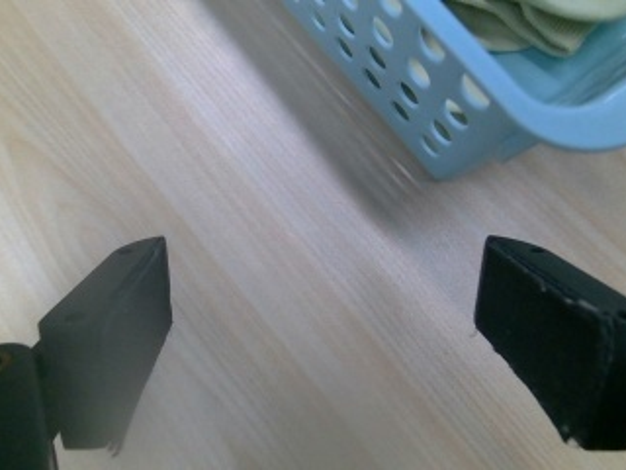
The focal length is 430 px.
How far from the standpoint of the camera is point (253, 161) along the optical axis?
0.17 m

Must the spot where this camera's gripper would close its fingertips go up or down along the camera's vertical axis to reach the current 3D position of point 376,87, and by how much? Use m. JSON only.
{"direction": "up", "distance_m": 0.059}

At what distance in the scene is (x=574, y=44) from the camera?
156 mm

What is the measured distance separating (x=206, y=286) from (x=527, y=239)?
0.12m

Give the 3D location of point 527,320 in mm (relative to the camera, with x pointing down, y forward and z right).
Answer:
(16, 85, 41)

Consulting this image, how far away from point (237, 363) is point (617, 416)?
12.5 centimetres

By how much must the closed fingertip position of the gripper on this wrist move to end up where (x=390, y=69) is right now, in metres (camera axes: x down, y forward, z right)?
(-0.056, 0.017, 0.022)

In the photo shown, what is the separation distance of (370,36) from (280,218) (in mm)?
74

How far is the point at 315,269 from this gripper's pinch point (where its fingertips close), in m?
0.06

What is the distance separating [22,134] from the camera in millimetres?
175

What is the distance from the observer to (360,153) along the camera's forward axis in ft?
0.56

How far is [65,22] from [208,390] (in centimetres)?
17.0

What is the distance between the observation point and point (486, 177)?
0.553 ft

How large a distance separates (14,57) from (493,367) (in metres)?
0.24

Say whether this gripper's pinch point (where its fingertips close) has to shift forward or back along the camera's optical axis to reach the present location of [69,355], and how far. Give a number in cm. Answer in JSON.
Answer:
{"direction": "back", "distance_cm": 5.0}

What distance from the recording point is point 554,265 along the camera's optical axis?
0.09 m

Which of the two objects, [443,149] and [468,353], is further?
[468,353]

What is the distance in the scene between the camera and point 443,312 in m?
0.17

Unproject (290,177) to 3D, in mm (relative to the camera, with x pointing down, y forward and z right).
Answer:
(-23, 170, -9)

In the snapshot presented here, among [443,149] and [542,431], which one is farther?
[542,431]

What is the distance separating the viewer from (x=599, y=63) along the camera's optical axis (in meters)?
0.16

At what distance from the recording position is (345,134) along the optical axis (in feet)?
0.56

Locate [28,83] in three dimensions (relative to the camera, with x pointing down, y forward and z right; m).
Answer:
(-0.067, 0.177, -0.125)

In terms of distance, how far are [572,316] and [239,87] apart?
145 mm

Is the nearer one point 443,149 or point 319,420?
point 443,149
